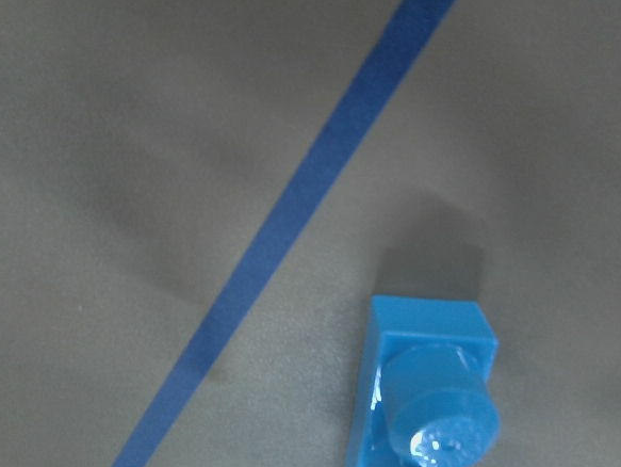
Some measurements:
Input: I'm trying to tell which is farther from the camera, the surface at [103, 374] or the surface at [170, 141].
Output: surface at [103, 374]
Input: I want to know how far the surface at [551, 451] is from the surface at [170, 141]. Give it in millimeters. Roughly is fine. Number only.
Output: 168
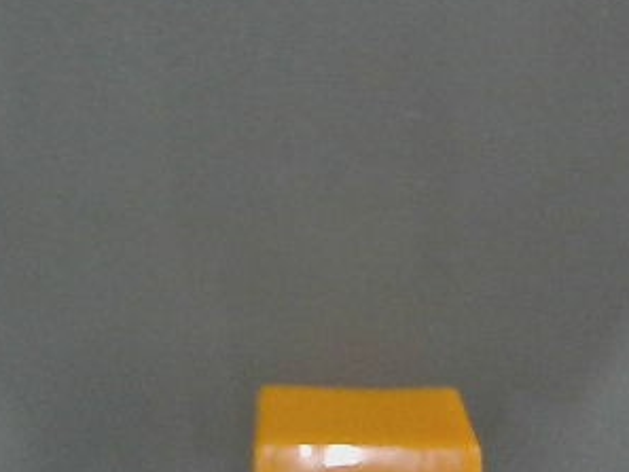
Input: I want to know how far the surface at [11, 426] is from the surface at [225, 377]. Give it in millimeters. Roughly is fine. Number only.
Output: 40
